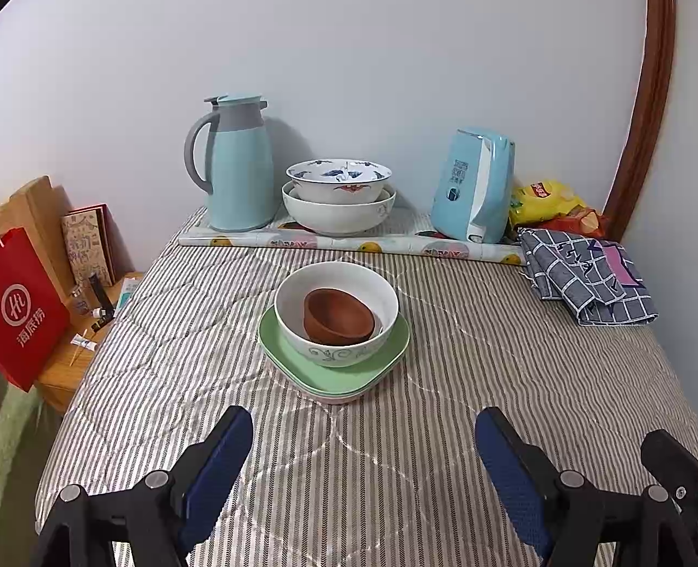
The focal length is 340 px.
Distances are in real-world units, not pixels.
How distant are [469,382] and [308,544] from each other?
9.29 inches

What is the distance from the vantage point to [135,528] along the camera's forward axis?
0.050m

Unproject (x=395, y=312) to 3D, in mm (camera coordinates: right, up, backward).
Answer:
(45, -28, -320)

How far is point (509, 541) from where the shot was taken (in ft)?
0.650

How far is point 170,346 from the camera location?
0.361m

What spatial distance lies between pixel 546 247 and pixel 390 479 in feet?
1.390

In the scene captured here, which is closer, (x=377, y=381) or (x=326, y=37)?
(x=377, y=381)

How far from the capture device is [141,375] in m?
0.323

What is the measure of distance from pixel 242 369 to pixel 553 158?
0.727 m

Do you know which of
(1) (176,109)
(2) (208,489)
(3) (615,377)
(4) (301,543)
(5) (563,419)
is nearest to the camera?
(2) (208,489)

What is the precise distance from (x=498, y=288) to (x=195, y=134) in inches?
20.88

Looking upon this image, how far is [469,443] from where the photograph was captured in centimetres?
27.8

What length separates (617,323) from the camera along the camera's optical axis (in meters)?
0.430

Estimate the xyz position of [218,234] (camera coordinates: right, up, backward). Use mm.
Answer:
(-218, 86, -529)

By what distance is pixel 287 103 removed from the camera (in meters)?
0.569

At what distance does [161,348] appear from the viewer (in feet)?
1.173

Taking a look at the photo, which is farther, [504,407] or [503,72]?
[503,72]

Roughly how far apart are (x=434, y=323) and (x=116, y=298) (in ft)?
2.347

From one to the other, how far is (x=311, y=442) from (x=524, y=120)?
0.692m

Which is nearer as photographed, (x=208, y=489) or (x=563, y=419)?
(x=208, y=489)

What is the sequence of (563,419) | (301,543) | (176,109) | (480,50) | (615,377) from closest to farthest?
(301,543)
(563,419)
(615,377)
(480,50)
(176,109)

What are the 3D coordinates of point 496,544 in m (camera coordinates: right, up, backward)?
(0.124, -0.217, -0.198)

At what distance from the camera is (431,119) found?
585 millimetres
